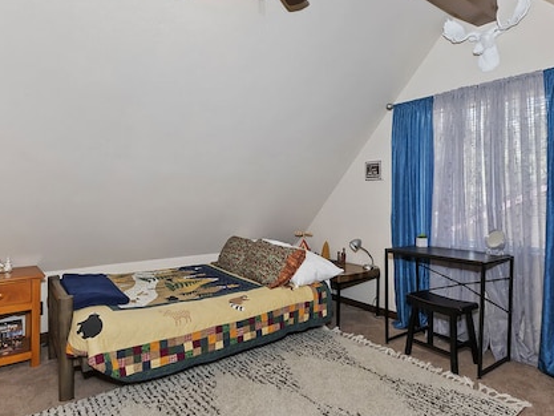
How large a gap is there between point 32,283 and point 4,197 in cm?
68

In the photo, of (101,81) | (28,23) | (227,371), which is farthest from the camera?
(227,371)

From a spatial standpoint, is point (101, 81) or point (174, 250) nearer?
point (101, 81)

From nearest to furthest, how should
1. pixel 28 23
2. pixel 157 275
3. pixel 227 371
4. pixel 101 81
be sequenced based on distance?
pixel 28 23, pixel 101 81, pixel 227 371, pixel 157 275

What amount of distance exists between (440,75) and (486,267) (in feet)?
5.87

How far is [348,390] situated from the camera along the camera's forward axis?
8.72ft

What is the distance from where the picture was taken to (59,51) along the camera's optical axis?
88.9 inches

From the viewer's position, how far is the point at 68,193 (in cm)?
311

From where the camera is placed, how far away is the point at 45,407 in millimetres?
2555

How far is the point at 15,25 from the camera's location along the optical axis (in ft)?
6.82

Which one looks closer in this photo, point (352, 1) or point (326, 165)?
point (352, 1)

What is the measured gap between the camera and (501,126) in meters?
3.09

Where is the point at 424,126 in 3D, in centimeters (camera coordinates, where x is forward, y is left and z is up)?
(363, -136, 75)

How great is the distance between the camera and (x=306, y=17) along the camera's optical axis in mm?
2709

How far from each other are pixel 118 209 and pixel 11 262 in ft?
3.14

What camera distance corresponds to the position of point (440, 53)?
3535mm

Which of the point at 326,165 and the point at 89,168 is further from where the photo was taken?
the point at 326,165

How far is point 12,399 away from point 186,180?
1.93m

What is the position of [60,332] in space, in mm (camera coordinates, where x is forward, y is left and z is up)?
(2666, 1401, -809)

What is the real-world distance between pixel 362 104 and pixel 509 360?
8.13ft

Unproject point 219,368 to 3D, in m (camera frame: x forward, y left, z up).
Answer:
(3.01, 0.42, -1.19)

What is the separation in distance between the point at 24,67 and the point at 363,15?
2.21m

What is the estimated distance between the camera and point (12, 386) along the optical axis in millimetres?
2851
